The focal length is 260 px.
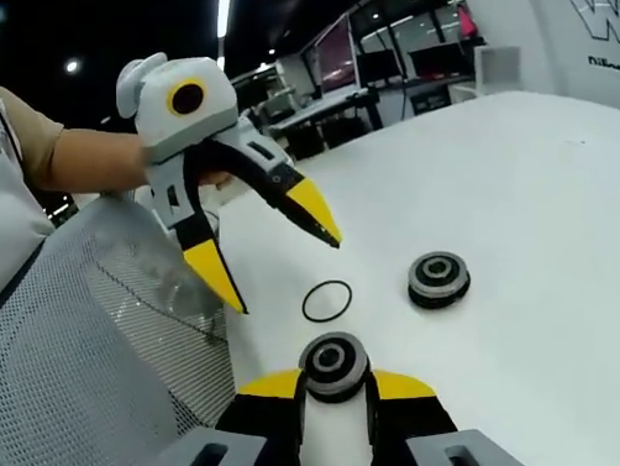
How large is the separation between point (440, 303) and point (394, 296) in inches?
1.50

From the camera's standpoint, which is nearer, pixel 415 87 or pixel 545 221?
pixel 545 221

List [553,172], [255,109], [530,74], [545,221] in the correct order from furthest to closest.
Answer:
1. [255,109]
2. [530,74]
3. [553,172]
4. [545,221]

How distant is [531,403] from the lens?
0.07 meters

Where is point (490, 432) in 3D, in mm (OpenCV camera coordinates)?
(84, 97, 75)

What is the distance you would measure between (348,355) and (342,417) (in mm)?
37

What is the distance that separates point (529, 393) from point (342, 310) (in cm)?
14.1

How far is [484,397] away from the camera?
3.63 inches

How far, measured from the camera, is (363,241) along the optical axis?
0.825ft

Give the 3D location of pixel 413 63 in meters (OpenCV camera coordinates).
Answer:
(1.256, -2.200, 2.648)

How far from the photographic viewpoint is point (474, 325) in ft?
0.43

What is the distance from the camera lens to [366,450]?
0.318 ft

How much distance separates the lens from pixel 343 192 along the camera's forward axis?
37.0cm

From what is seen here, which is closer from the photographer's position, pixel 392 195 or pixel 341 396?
pixel 341 396

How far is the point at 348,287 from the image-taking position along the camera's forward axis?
8.10 inches

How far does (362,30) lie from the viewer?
3320 millimetres

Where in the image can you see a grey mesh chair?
(74,349)

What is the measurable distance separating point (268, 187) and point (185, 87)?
93 mm
